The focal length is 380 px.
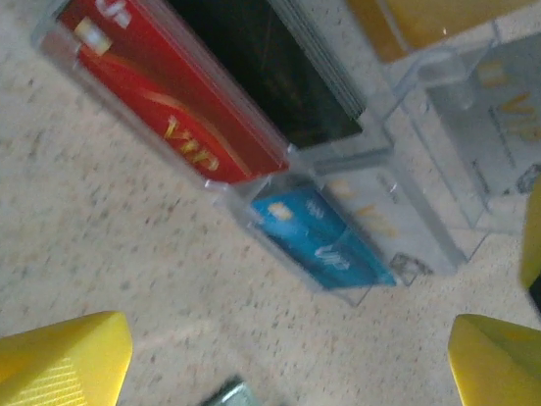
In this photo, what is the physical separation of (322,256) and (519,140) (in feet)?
0.350

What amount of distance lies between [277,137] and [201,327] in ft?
0.378

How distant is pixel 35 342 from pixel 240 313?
0.482 ft

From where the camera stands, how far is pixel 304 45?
0.113 metres

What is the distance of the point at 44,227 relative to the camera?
0.156 metres

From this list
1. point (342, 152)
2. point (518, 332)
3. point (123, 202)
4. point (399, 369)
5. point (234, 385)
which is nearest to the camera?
point (518, 332)

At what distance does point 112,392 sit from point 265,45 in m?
0.100

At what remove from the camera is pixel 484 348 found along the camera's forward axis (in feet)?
0.251

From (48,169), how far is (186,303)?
90 millimetres

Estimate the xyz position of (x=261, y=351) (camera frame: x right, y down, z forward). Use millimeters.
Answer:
(-5, 88, 228)

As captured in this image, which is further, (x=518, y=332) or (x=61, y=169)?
(x=61, y=169)

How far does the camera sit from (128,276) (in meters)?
0.178

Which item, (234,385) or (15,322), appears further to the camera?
(234,385)

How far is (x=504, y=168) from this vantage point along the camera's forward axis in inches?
6.96

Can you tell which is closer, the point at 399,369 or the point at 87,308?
the point at 87,308

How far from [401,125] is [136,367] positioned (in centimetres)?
21.5

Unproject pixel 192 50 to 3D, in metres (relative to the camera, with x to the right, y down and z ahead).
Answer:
(-0.025, -0.048, 0.120)

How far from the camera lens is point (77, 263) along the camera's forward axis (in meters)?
0.166

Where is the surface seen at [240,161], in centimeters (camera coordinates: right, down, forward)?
(-1.2, -1.7, 15.5)

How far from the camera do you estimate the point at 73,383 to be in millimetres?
73

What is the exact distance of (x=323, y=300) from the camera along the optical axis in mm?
248

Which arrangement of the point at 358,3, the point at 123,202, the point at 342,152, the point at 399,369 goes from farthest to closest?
the point at 399,369 → the point at 123,202 → the point at 342,152 → the point at 358,3

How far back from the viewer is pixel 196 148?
0.519 ft
